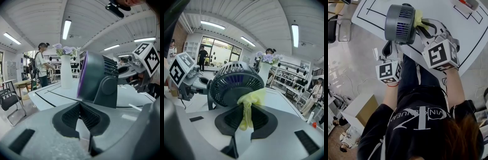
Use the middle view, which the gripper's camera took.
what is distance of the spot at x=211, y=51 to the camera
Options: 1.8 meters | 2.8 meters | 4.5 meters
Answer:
2.8 meters
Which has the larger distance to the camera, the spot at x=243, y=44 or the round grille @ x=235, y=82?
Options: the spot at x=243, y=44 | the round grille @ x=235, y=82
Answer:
the spot at x=243, y=44
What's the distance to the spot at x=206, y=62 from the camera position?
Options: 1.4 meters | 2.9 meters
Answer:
2.9 meters
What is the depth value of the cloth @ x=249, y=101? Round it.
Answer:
0.1 meters
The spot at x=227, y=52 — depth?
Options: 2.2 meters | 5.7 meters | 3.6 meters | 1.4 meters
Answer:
3.6 meters
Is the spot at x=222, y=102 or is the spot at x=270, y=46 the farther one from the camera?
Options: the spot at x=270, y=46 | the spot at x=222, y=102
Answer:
the spot at x=270, y=46
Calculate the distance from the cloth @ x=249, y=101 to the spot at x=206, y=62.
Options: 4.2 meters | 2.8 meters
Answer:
4.2 meters
